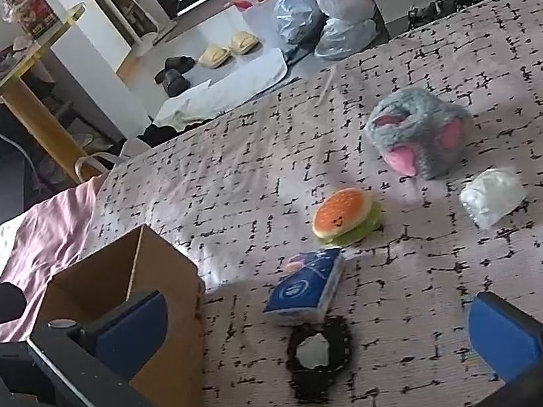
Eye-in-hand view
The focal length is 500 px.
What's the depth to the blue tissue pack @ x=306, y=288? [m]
I'd estimate 0.385 metres.
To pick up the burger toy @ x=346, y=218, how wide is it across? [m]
Maybe 0.063 metres.
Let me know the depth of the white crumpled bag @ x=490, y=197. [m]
Around 0.359 metres.
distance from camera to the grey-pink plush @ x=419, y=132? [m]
About 0.419 metres from the camera.
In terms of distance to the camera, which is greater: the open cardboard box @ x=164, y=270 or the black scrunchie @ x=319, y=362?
The open cardboard box.
